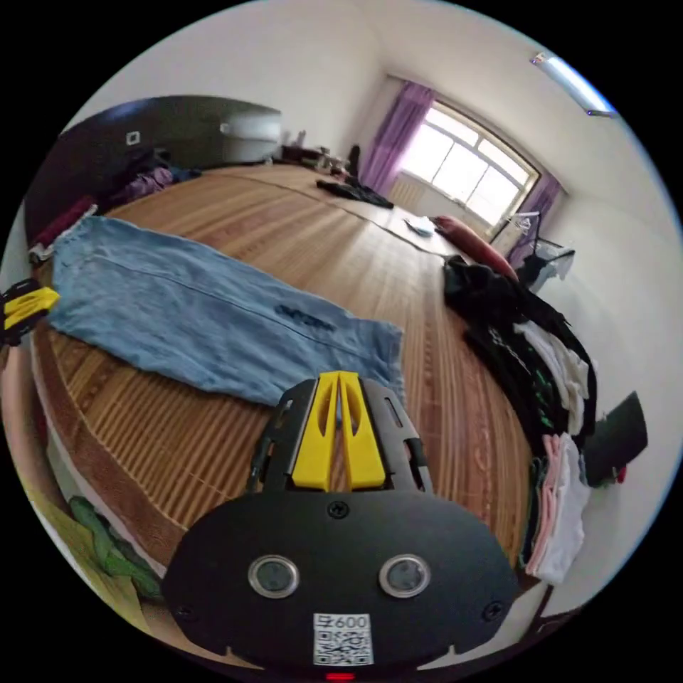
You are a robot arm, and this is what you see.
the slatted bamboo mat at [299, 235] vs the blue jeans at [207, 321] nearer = blue jeans
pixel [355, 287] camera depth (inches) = 16.3
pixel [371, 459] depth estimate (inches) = 2.6
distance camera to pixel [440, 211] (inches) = 110.9
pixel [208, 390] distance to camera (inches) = 7.7
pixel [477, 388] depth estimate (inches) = 12.5
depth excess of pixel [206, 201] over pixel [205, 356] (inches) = 10.2
